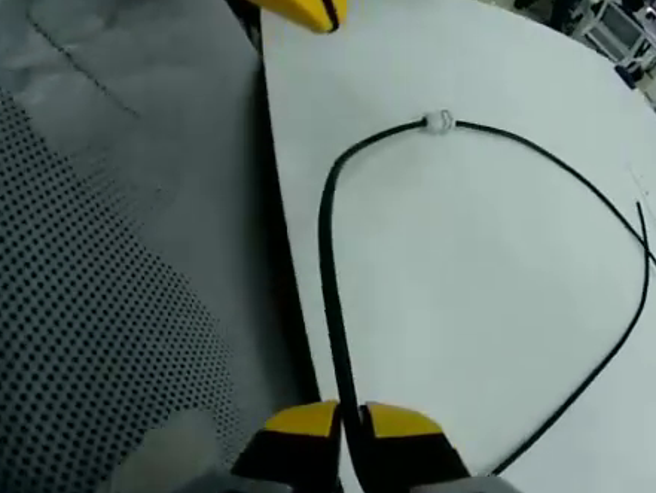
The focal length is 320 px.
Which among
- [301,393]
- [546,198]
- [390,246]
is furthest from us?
[546,198]

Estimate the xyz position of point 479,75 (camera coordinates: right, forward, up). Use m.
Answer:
(0.193, 0.335, 0.231)

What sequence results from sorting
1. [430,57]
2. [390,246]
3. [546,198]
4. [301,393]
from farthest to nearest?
[430,57] → [546,198] → [390,246] → [301,393]

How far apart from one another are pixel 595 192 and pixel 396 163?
0.28 metres

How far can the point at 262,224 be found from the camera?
0.24 meters

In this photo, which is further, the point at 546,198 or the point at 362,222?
the point at 546,198

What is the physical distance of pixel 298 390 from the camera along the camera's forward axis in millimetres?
194

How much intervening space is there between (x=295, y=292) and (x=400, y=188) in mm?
118

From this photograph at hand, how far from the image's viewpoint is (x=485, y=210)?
0.821 ft

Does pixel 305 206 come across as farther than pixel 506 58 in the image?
No

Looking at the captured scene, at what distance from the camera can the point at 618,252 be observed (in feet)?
0.85

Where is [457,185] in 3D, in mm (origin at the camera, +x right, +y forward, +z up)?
(113, 256, 55)

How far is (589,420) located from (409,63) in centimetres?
43.5

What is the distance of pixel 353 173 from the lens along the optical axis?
24.8 centimetres

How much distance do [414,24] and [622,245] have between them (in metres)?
0.42

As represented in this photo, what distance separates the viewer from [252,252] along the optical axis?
0.747 ft

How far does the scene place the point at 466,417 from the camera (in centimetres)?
18.5

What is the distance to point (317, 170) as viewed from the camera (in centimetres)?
24.5

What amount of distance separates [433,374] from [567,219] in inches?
8.94

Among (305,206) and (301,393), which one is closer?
(301,393)

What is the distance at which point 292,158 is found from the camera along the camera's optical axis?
0.25 metres

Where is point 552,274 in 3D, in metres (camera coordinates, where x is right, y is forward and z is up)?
(0.206, 0.235, -0.023)

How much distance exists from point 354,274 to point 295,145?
0.393 feet
